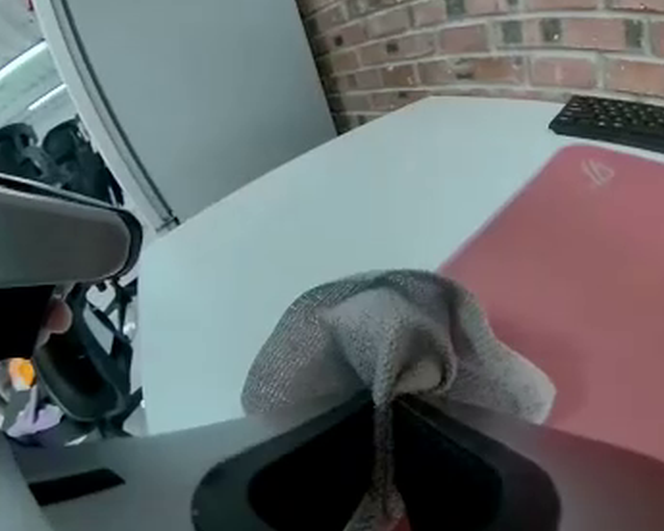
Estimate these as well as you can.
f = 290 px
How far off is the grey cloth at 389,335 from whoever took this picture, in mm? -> 108 millimeters
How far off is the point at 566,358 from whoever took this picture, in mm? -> 102 millimeters
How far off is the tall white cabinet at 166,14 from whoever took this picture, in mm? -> 448 millimeters
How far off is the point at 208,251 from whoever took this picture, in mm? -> 308 millimeters
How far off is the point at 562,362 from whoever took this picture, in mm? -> 102 millimeters
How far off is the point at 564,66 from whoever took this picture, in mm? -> 284 millimeters
